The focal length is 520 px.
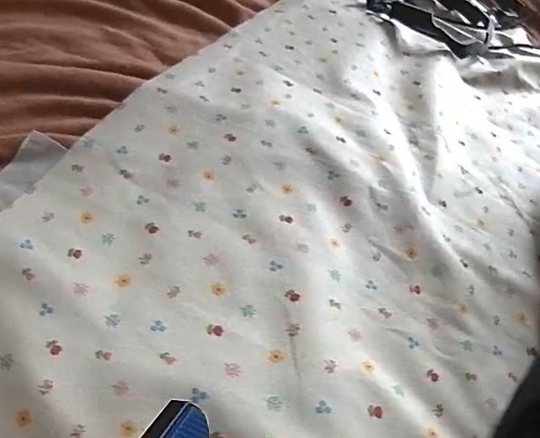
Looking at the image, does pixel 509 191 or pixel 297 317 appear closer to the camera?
pixel 297 317

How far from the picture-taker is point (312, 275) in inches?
10.33

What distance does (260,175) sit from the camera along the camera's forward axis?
306 mm

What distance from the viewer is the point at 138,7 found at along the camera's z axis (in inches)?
15.95

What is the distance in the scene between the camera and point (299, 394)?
0.216 metres

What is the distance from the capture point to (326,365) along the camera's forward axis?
0.229 m

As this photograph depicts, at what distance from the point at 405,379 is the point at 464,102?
28.0 cm

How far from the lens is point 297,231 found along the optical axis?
0.927ft

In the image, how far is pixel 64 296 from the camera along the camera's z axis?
8.96 inches

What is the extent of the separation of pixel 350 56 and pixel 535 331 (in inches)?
10.32

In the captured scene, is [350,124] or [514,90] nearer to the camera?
[350,124]

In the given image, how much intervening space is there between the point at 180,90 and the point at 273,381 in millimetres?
205

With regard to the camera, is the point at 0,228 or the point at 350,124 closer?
the point at 0,228

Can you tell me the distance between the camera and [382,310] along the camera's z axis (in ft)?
0.862

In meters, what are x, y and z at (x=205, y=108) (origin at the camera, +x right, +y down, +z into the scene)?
(-0.044, -0.071, 0.333)

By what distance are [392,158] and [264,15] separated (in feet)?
0.626

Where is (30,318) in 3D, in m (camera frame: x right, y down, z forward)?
(-0.111, 0.041, 0.216)

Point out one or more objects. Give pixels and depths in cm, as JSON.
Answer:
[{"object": "flowered sheet", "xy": [243, 259], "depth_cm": 26.3}]
